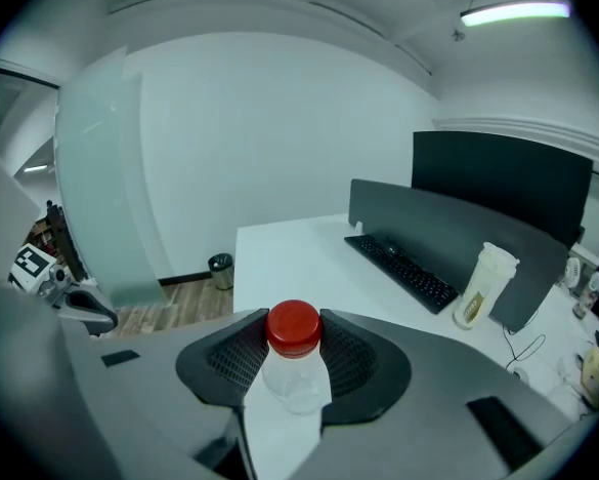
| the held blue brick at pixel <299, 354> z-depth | not visible |
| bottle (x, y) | <294, 330> |
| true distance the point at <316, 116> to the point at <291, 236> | 1321 mm |
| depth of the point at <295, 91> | 1114 mm |
